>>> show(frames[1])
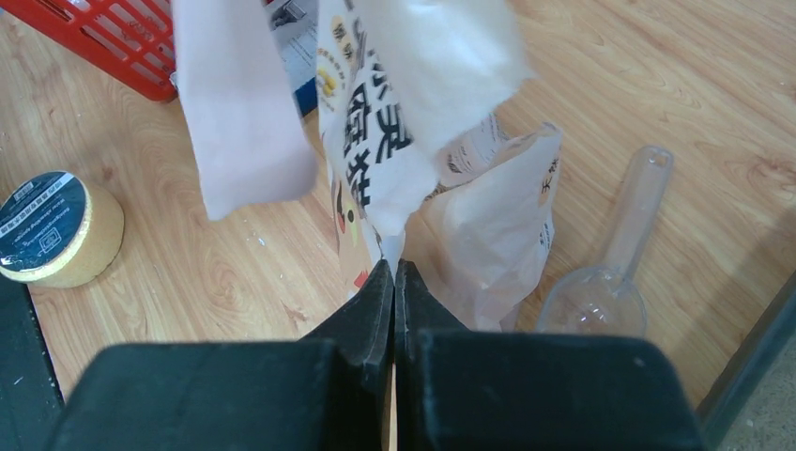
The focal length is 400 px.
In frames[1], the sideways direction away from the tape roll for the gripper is right.
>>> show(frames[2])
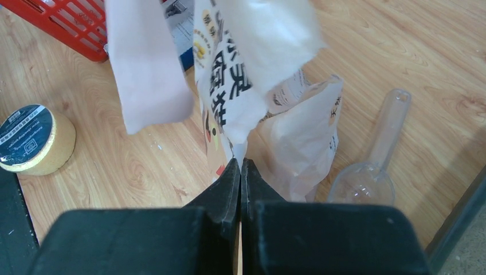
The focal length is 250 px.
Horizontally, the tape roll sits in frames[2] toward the left.
